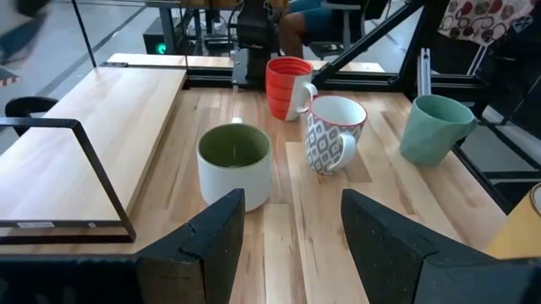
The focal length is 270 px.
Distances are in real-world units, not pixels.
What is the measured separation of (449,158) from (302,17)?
5.623 ft

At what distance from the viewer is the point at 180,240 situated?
2.54 inches

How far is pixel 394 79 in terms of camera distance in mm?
670

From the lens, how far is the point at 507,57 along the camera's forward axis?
63.9cm

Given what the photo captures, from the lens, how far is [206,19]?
259.0 centimetres

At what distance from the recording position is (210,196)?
1.161ft

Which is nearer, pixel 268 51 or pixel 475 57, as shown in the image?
pixel 268 51

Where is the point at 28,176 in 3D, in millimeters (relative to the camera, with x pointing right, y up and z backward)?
(-309, -28, -343)

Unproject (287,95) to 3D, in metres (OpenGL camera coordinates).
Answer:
(0.028, 0.110, -0.503)

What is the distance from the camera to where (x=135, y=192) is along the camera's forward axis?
34.3 cm

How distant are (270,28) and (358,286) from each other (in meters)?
0.481

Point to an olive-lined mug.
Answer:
(235, 165)

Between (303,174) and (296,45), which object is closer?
(303,174)

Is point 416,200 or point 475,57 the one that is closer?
point 416,200

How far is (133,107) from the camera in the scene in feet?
1.578

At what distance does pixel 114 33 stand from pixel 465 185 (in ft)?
12.423

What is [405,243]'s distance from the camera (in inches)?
2.55

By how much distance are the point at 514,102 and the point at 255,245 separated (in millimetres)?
2767
